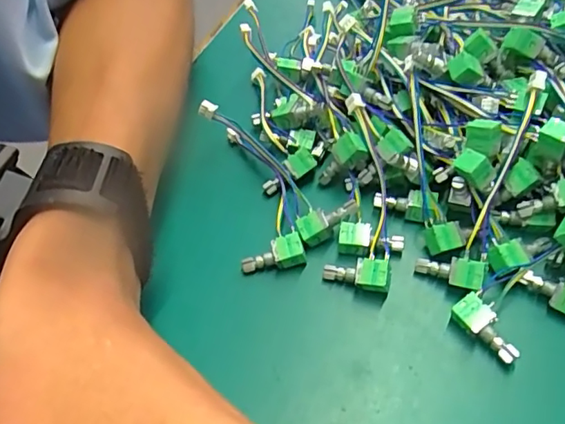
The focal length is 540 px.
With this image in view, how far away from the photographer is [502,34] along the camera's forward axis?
25.4 cm

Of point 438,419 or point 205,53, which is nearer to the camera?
point 438,419

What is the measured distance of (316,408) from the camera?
0.205 meters

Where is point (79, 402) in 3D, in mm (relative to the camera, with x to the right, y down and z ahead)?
(-51, 48, 135)

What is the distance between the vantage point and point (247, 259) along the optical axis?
238 millimetres

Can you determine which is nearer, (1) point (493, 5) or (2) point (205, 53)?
(1) point (493, 5)

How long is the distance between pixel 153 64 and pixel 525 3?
0.594ft

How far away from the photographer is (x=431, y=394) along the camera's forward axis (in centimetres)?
20.2

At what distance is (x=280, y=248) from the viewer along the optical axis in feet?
0.775

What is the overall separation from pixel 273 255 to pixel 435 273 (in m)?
0.070

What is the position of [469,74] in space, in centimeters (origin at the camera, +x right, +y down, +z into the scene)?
(8.5, -6.2, 24.3)

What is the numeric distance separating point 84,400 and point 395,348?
0.123m

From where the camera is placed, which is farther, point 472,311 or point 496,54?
point 496,54

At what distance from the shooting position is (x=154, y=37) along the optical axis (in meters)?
0.271

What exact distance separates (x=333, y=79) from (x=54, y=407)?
0.202 metres

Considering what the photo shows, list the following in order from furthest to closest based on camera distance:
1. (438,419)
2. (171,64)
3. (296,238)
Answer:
(171,64) > (296,238) > (438,419)

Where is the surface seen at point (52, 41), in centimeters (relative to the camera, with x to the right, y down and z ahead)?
(-11.7, -8.6, 27.2)

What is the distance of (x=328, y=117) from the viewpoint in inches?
10.50

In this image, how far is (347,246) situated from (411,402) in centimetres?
6.9

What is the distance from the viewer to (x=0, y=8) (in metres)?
0.233

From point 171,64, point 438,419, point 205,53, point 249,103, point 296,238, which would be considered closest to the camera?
point 438,419

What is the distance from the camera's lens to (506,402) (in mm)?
199

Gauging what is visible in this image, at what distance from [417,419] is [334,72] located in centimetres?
16.7
